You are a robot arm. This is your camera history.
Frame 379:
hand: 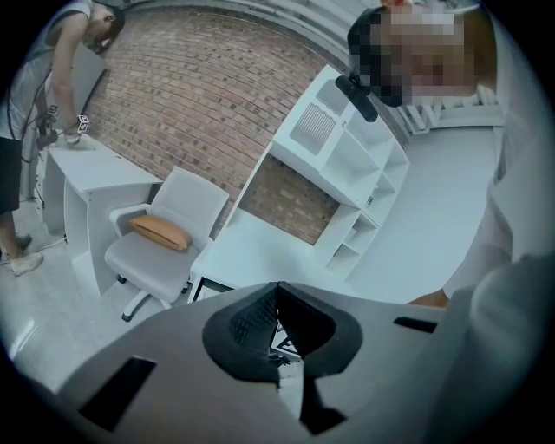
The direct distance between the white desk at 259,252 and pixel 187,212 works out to 56 cm.
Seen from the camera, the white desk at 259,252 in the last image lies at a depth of 64 cm.
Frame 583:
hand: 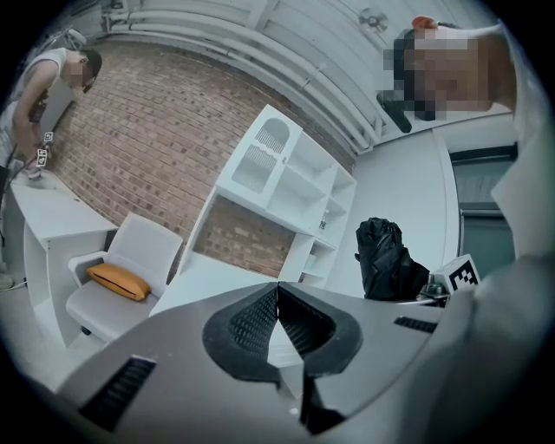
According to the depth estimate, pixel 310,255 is 102 cm from the camera.
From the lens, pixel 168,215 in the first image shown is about 72 cm away.
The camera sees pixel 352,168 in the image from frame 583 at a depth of 161 cm.
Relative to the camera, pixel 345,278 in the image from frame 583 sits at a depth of 116 cm.
